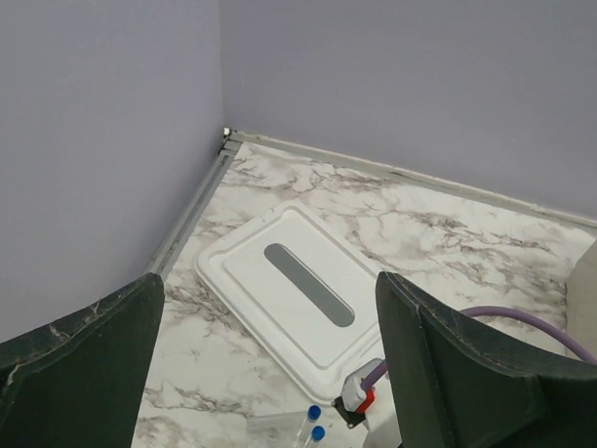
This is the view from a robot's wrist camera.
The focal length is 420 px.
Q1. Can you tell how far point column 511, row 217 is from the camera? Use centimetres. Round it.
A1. 76 cm

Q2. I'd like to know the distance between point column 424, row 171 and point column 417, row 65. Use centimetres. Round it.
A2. 21 cm

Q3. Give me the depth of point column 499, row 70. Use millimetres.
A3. 641 mm

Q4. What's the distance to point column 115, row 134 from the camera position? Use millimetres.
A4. 488 mm

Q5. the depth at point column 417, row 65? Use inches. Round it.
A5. 26 in

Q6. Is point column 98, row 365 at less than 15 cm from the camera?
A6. yes

